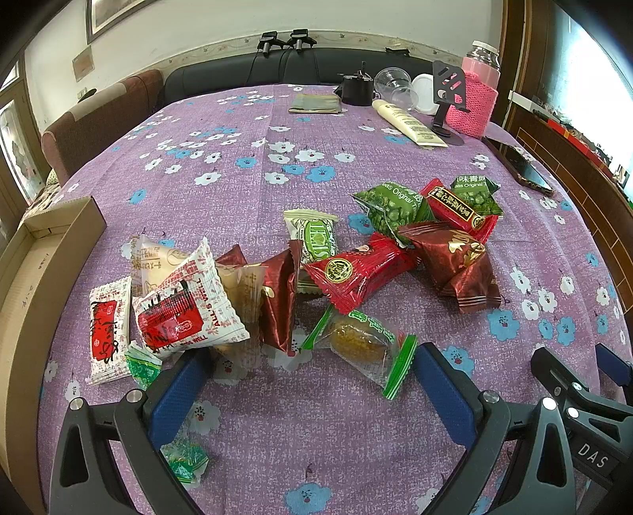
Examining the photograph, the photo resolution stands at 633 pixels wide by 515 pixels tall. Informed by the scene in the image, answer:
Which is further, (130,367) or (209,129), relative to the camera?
(209,129)

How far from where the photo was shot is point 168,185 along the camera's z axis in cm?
20.2

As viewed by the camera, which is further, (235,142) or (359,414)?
(235,142)

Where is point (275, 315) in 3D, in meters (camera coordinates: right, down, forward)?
(-0.014, 0.016, 0.092)

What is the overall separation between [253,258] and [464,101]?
373 mm

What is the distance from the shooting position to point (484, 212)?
0.153 metres

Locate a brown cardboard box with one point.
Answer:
(24, 293)

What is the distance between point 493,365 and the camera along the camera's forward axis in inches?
4.02

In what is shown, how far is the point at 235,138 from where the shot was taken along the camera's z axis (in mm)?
258

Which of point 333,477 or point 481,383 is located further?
point 481,383

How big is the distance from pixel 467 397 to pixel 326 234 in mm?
107

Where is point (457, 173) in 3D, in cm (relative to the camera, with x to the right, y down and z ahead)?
(15.7, -10.8, 21.3)

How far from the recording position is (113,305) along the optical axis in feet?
0.373

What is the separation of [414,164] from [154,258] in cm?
24.2

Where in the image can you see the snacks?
(301, 273)

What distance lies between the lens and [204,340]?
0.082 meters

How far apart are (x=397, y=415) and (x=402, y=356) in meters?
0.028

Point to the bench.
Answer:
(217, 73)

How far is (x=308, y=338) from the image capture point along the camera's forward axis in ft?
0.329

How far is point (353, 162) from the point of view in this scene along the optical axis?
0.215m
